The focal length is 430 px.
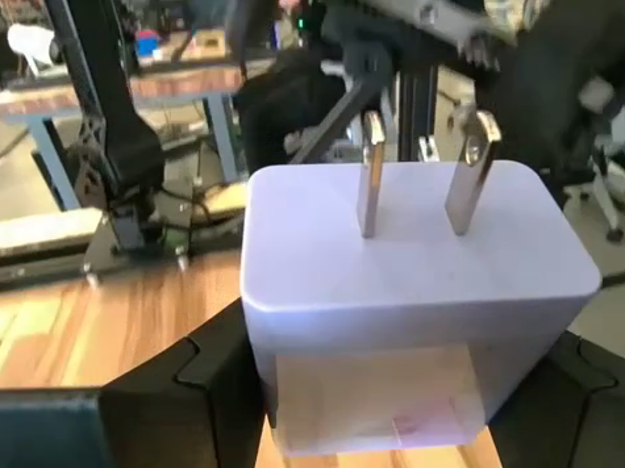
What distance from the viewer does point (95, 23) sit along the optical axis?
15.78 inches

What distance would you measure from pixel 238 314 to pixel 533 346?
0.05 meters

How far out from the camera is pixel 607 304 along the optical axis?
182.1cm

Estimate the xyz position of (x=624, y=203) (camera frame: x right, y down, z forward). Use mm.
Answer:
(1927, -192, 2524)

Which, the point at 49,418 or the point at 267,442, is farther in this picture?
the point at 267,442

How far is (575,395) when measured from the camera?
60 millimetres

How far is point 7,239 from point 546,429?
0.76m

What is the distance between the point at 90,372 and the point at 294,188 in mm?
435

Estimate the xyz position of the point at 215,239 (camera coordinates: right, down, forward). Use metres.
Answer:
(-0.126, 0.008, 0.560)

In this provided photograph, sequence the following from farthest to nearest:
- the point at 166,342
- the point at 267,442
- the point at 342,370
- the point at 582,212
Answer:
the point at 582,212 > the point at 166,342 > the point at 267,442 > the point at 342,370

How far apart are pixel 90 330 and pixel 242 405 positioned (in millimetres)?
455

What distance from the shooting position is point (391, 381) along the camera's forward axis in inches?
2.60

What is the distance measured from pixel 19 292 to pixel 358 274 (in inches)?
23.98

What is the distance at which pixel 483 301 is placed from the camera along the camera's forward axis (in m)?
0.05

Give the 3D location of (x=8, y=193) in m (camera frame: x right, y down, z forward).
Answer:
(-1.908, -0.252, 2.740)

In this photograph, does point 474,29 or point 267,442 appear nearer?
point 474,29

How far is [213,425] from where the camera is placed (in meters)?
0.06

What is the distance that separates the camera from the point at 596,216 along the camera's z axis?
2.42m

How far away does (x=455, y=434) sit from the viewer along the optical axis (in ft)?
0.28

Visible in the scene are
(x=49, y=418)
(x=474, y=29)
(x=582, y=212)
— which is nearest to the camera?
(x=49, y=418)

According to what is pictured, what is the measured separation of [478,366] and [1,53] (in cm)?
490.7

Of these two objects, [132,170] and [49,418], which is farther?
[132,170]

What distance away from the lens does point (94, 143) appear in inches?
17.73
